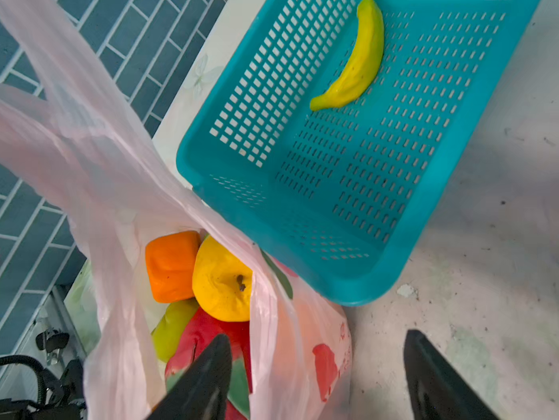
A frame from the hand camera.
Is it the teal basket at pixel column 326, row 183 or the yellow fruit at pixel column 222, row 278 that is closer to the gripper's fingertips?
yellow fruit

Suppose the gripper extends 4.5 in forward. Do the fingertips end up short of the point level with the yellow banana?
Yes.

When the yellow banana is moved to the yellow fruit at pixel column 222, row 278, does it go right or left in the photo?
left

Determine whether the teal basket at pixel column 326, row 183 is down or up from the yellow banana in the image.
down

